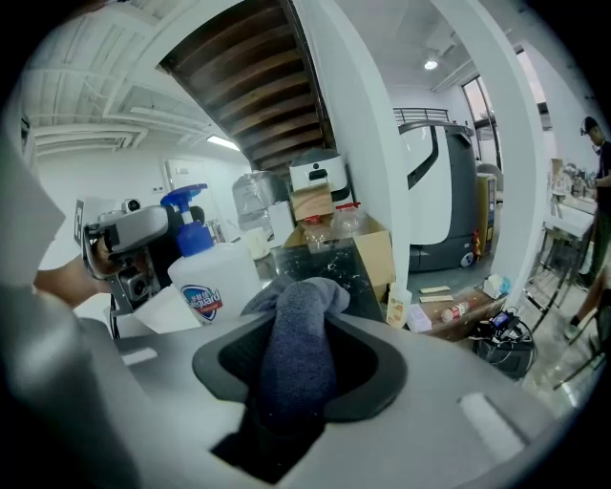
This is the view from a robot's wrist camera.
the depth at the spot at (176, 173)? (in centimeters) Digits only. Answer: 192.8
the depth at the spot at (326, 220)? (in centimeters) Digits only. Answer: 110.6
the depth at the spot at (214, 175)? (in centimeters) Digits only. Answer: 286.8
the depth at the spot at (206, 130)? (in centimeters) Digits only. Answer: 194.6
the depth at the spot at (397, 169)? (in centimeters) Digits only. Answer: 52.3
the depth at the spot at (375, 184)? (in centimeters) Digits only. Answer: 72.2
